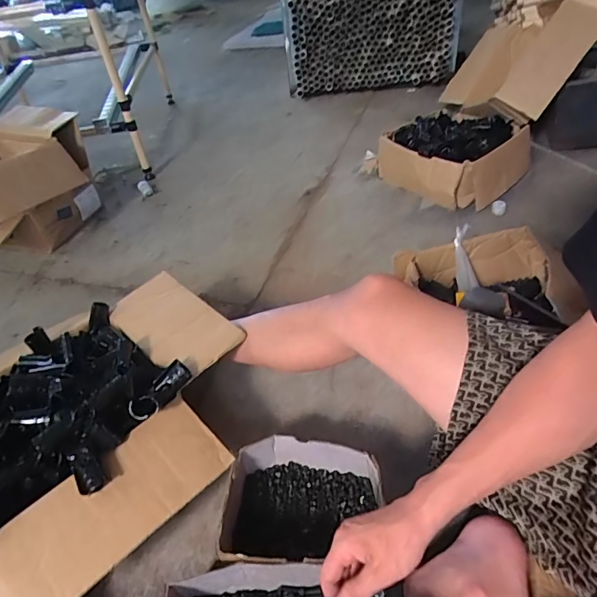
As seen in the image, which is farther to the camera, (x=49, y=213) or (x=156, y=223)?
(x=156, y=223)

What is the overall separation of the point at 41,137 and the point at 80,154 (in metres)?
0.12

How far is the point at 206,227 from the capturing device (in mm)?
1297

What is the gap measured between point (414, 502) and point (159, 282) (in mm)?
608

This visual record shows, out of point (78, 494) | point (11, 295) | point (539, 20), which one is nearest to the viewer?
point (78, 494)

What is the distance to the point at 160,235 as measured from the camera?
4.223 ft

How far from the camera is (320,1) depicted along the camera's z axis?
1.83 metres

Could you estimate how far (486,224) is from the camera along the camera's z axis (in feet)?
3.83

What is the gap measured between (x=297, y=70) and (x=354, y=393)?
1585mm

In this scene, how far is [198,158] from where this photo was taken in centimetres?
159.0

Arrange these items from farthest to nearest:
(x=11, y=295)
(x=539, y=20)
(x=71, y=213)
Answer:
(x=539, y=20) → (x=71, y=213) → (x=11, y=295)

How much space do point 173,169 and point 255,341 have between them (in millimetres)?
1028

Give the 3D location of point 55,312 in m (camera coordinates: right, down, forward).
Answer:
(-0.580, 0.033, 1.068)

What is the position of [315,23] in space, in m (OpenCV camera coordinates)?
(0.071, -1.136, 1.856)

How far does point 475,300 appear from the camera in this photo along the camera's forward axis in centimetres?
69.0

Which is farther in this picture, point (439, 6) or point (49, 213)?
point (439, 6)

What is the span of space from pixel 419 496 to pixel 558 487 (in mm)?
142

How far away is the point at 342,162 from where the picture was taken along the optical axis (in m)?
1.51

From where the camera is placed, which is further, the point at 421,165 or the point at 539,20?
the point at 539,20

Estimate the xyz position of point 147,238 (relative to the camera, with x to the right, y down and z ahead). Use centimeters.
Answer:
(-42.9, -17.0, 127.4)

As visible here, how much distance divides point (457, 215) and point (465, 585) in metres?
0.95

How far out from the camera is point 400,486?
0.69 m

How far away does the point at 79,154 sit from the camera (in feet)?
4.30
